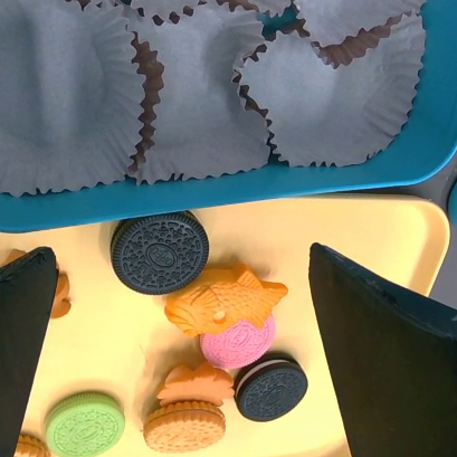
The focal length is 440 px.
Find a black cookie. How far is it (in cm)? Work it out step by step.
Location: (161, 251)
Edges: (112, 261), (208, 248)
Apparent size = sqrt((208 - 112)^2 + (261 - 248)^2) = 97 px
Actual size ≈ 4.6 cm
Depth = focal length * actual size / apparent size = 440 * 4.6 / 97 = 20.9 cm
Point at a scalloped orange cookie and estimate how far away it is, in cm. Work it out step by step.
Location: (183, 427)
Edges: (144, 427), (225, 427)
Apparent size = 225 - 144 = 81 px
Actual size ≈ 4.6 cm
Depth = focal length * actual size / apparent size = 440 * 4.6 / 81 = 25.0 cm
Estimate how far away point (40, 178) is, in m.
0.17
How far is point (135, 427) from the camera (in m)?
0.26
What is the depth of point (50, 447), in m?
0.24
